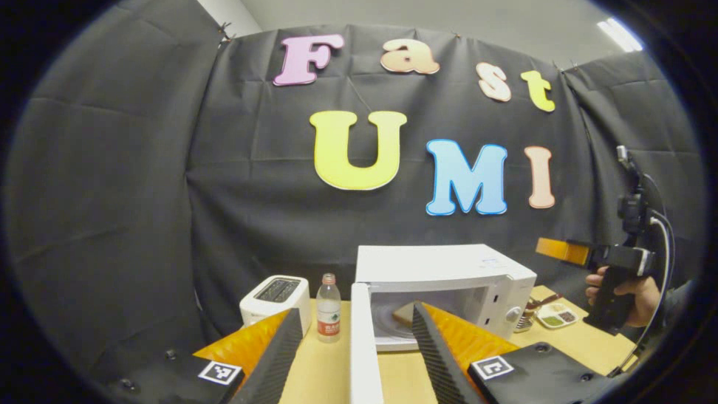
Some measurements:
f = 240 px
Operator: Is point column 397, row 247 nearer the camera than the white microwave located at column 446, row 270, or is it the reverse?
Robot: the white microwave located at column 446, row 270
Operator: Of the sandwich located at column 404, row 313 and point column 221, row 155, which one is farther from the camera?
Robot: point column 221, row 155
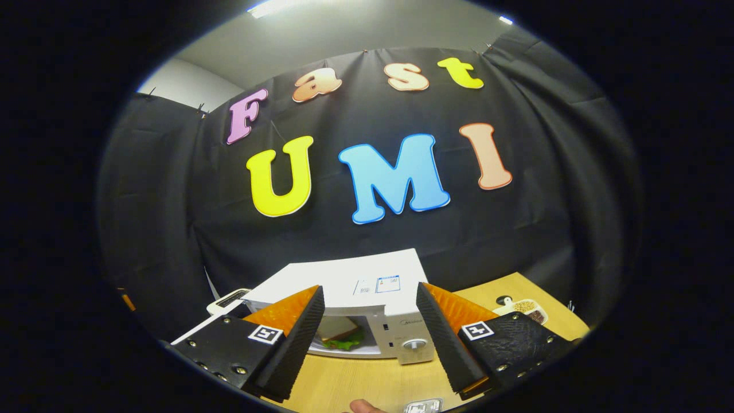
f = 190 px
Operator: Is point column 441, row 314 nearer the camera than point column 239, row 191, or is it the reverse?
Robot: point column 441, row 314
